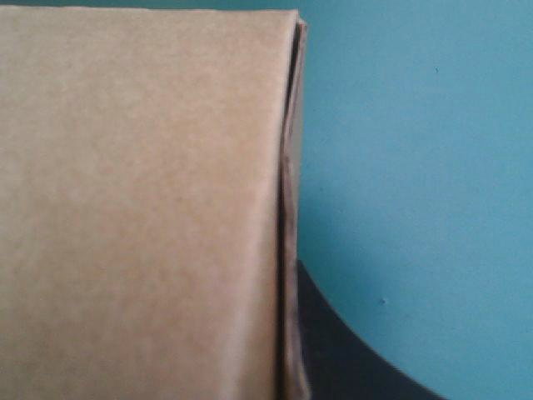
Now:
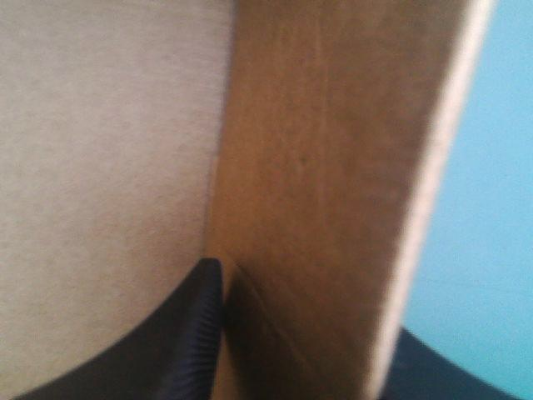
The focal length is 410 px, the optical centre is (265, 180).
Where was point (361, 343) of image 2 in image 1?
on the gripper
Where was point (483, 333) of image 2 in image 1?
[481, 245]
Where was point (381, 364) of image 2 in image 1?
on the gripper
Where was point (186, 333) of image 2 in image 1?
on the gripper
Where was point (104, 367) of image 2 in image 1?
on the gripper
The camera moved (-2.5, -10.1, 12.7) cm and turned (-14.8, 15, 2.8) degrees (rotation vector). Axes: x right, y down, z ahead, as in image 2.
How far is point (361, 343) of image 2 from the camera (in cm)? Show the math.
Same point in image 1: it moves with the camera, so can't triangulate
Depth ≈ 6.4 cm
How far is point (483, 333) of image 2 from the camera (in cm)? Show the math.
Same point in image 1: (481, 245)
Lens distortion: small
Without the rotation = (481, 245) rotated by (14.8, -15, -2.8) degrees = (357, 130)
Shift in y = 130 - 333 = -203 px
Pixels from centre = 130 - 180 = -50 px
Depth = (focal length × move down - pixels from centre × move ahead) / shift = (410 × (-10.1) - (-50) × 12.7) / (-203) = (-4141 - (-635)) / (-203) = -3506 / (-203) = 17.3 cm
